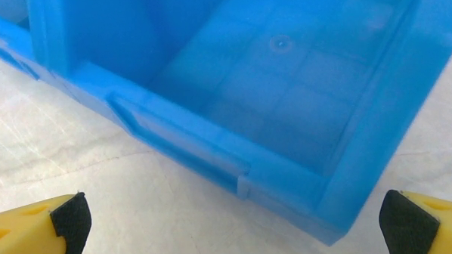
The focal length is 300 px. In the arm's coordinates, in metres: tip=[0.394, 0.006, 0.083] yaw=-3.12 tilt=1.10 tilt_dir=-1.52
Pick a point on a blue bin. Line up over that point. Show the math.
Blue bin: at (271, 48)
Spot straight below the gripper: (244, 247)
Error right in the picture ≈ 0.025 m
Error up in the picture ≈ 0.129 m
Picture right, in the arm's axes = (cos(yaw), sin(yaw)) = (cos(-3.12), sin(-3.12)) = (-1.000, -0.022)
Picture up, in the arm's axes = (-sin(yaw), cos(yaw)) = (0.022, -1.000)
Move = error right × picture right + error up × picture up = 0.025 × (-1.000, -0.022) + 0.129 × (0.022, -1.000) = (-0.022, -0.130) m
Target = tip + move = (0.394, 0.006) + (-0.022, -0.130) = (0.372, -0.124) m
Length of the move = √((-0.022)² + (-0.130)²) = 0.132 m
Lined up already (within 0.02 m)? 0.132 ≥ 0.02, so no
